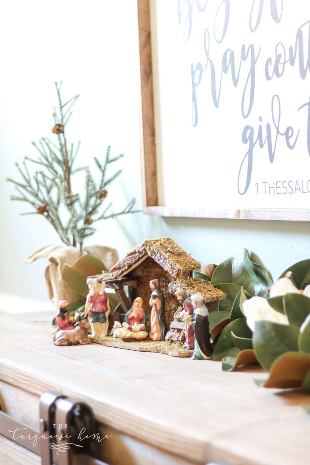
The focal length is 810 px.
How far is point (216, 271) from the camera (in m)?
1.325
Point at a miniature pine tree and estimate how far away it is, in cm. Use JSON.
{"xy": [58, 184], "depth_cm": 163.3}
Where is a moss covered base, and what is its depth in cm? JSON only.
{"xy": [145, 346], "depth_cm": 128.1}
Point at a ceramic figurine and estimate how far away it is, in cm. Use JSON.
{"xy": [200, 328], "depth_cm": 121.6}
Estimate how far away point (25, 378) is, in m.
1.189
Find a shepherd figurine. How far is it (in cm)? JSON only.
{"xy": [97, 307], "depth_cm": 137.3}
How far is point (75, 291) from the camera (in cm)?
152.5
